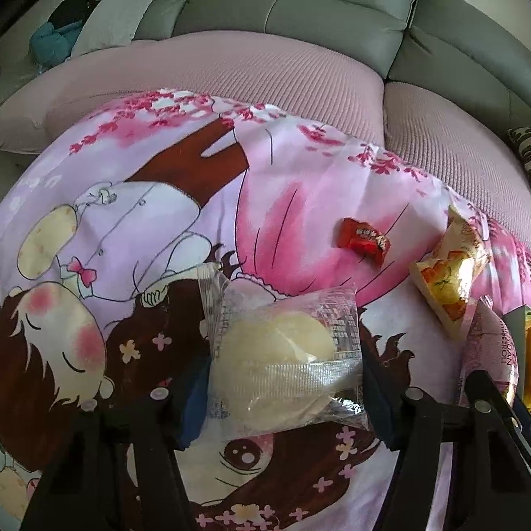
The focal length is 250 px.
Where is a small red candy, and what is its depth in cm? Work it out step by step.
Position in the image: (358, 237)
Edge pixels: (339, 228), (387, 252)
Size in the image = sqrt((387 - 339)^2 + (252 - 228)^2) = 54 px
True size: about 3.8 cm
Depth = focal length * true size / size in the image = 250 * 3.8 / 54 = 17.6 cm
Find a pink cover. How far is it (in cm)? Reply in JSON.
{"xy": [313, 81], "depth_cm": 33.0}
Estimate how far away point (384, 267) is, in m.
0.17
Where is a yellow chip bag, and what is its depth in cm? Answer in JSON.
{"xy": [445, 277], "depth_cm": 14.7}
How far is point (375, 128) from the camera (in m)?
0.33
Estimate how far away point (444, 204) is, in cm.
22.0
